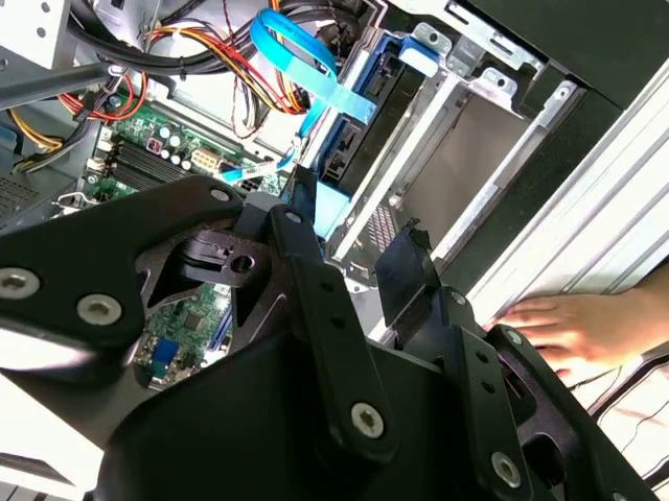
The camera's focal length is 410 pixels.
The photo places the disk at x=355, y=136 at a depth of 195 mm.
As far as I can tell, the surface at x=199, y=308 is 414 mm from the camera.
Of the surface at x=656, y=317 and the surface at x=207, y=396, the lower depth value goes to the surface at x=207, y=396.
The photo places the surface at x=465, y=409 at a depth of 76 mm.
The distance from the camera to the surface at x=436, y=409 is 81 mm.
